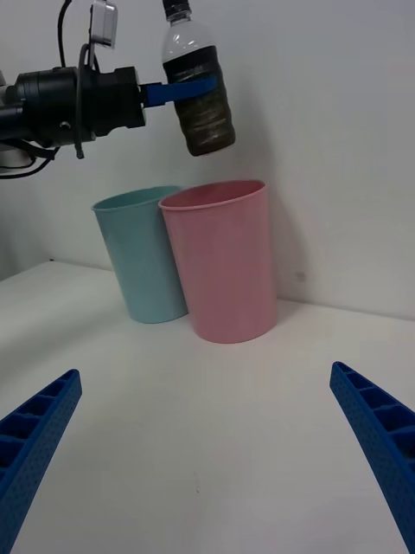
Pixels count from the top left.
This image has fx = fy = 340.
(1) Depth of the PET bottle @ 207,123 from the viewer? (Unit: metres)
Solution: Approximately 0.397 m
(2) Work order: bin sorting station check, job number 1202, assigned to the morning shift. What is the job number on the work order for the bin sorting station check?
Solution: The job number is 1202.
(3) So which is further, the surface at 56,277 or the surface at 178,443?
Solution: The surface at 56,277
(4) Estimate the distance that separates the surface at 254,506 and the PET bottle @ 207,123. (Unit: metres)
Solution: Approximately 0.401 m
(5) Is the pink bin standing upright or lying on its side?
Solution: The pink bin is standing upright.
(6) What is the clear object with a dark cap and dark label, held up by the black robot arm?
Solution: It is a plastic bottle.
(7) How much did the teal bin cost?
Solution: Can't tell from the photo.
